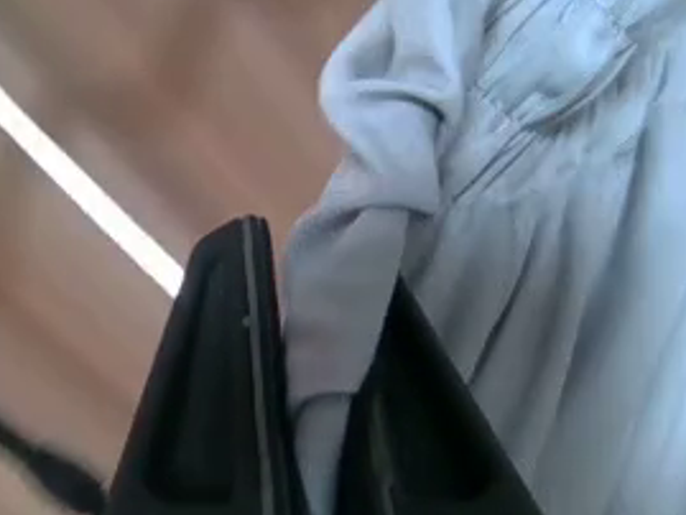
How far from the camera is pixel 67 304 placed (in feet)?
2.438

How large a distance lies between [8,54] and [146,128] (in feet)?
0.453

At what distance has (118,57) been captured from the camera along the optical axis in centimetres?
68.7

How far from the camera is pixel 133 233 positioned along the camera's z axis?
71.7 centimetres

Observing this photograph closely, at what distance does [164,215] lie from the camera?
720 millimetres

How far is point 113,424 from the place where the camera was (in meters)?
0.825

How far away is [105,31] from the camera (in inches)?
26.63

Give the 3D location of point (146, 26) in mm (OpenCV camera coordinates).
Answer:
(-166, -193, 683)

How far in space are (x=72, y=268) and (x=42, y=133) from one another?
13.3 centimetres

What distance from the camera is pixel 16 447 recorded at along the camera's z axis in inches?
18.94

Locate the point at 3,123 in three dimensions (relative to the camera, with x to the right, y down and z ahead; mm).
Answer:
(-271, -107, 632)

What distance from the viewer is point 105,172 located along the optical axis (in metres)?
0.682

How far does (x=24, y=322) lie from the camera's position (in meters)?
0.738

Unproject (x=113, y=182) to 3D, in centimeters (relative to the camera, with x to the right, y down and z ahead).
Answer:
(-19.6, -6.4, 68.8)
